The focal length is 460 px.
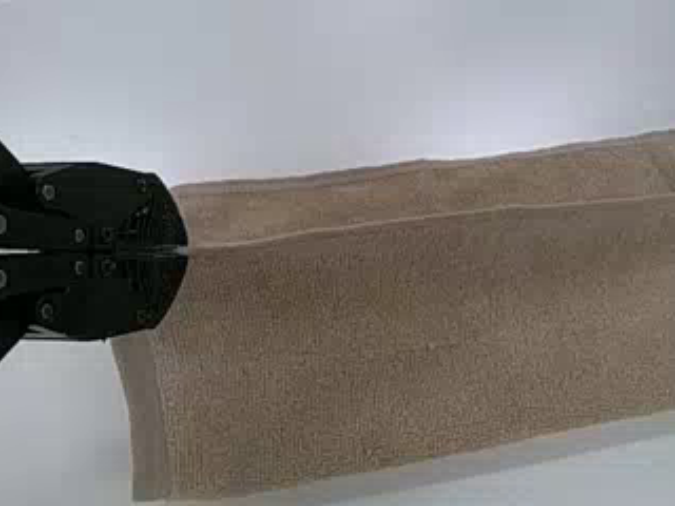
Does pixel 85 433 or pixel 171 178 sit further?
pixel 171 178

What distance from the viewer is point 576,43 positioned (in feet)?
1.371

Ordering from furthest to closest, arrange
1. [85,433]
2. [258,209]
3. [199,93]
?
[199,93] > [258,209] > [85,433]

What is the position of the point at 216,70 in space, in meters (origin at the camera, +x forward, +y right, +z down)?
(0.376, -0.100, -0.151)

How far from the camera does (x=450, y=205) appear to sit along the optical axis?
31.1 centimetres

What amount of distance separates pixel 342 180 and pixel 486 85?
16.3cm

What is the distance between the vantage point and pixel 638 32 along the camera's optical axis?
43.1cm

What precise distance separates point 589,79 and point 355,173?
0.239 meters

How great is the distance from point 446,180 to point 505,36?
0.623ft

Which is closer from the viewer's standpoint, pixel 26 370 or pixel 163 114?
pixel 26 370

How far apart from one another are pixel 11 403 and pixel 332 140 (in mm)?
262

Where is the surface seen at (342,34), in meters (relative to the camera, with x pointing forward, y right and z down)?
(0.407, 0.005, -0.195)

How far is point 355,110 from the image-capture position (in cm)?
36.3

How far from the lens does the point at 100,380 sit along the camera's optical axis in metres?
0.258

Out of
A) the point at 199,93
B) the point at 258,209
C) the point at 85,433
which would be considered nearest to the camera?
the point at 85,433

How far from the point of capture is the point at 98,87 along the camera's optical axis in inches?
14.22

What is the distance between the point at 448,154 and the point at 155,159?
217 millimetres

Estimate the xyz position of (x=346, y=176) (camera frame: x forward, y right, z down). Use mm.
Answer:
(327, 7, -55)

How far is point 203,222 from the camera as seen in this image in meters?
0.292

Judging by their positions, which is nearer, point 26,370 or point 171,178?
point 26,370

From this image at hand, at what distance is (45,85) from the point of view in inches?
14.18

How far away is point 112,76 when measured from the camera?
1.207ft

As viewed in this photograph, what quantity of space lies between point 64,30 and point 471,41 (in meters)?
0.358
